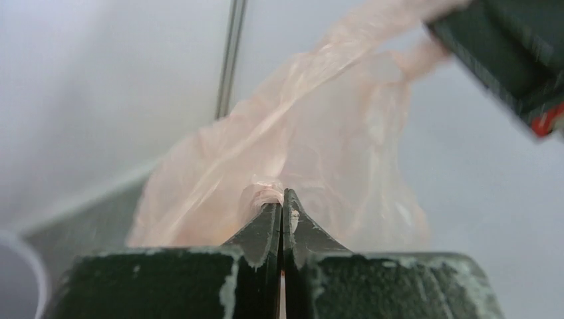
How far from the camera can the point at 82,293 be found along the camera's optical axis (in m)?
0.030

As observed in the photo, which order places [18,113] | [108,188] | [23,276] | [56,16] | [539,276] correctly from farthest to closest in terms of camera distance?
[108,188], [539,276], [18,113], [56,16], [23,276]

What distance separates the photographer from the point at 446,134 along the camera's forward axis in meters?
0.535

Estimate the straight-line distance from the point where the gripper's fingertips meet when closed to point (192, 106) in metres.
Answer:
0.730

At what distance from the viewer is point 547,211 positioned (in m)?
0.485

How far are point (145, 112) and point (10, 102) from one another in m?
0.252

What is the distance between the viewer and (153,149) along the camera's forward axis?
790 mm

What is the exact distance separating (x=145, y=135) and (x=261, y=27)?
15.88 inches

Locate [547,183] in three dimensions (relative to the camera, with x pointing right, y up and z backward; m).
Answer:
(0.432, -0.039, -0.472)

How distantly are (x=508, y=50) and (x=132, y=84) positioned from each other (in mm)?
672

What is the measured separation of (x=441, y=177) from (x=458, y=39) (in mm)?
486

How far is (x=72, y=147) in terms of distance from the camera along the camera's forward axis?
23.76 inches

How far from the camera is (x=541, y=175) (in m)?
0.472

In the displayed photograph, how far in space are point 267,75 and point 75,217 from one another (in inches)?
22.44

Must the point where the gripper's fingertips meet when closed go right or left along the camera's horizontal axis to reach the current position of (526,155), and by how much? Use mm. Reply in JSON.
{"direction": "right", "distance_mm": 401}

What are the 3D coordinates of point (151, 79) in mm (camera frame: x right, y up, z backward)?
(-310, 187, -658)

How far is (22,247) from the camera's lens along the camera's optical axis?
13.46 inches

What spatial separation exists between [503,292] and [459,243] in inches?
4.98

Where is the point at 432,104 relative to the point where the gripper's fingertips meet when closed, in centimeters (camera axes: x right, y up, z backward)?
(27.3, 12.3, -38.1)

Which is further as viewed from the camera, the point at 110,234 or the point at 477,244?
the point at 110,234

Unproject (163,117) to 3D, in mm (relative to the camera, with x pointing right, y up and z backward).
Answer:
(-323, 112, -751)

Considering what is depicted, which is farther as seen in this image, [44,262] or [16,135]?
[44,262]

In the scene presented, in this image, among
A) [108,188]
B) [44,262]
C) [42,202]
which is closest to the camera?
[44,262]

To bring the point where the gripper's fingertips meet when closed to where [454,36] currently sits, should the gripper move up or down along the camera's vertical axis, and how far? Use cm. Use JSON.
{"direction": "up", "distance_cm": 8.5}

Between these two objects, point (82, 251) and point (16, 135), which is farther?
point (82, 251)

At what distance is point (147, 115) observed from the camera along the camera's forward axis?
70.9 centimetres

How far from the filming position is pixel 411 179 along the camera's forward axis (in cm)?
61.6
